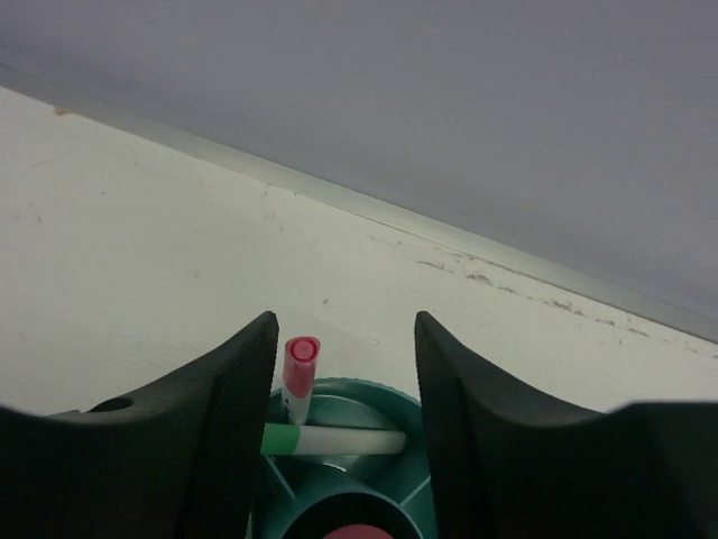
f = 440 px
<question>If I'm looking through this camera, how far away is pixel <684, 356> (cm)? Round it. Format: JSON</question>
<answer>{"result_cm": 36}</answer>
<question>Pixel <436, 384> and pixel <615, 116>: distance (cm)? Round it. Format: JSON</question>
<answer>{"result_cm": 20}</answer>
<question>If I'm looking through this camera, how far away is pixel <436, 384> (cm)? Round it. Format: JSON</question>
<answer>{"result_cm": 11}</answer>
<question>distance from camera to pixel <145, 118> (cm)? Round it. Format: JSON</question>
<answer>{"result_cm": 33}</answer>
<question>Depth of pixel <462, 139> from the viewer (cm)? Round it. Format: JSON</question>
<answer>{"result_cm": 28}</answer>
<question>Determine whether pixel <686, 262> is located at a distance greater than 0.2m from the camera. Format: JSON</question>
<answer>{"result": true}</answer>
